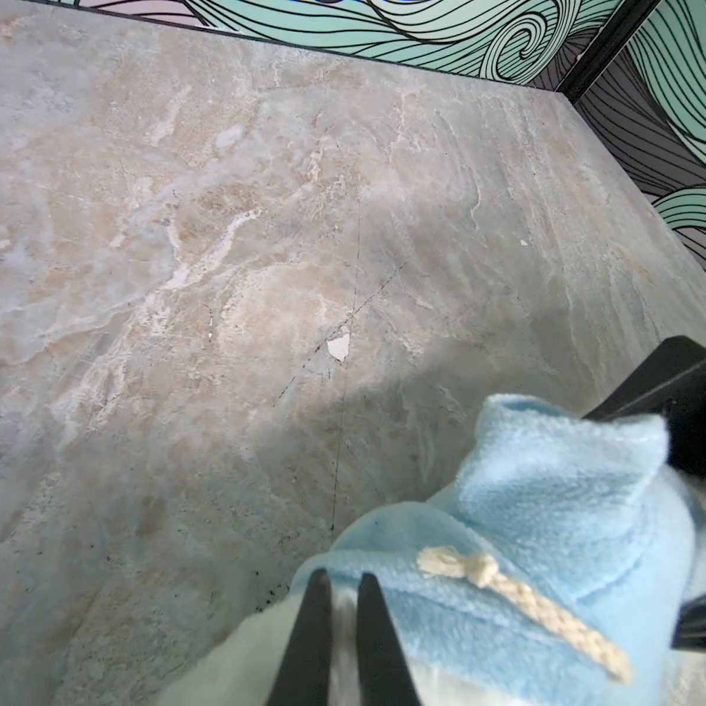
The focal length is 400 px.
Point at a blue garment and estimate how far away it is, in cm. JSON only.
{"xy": [566, 496], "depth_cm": 10.7}
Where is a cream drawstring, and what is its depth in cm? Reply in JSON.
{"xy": [440, 562], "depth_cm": 9.6}
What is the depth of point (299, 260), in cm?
27.6
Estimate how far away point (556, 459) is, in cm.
10.9
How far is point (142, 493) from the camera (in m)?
0.181
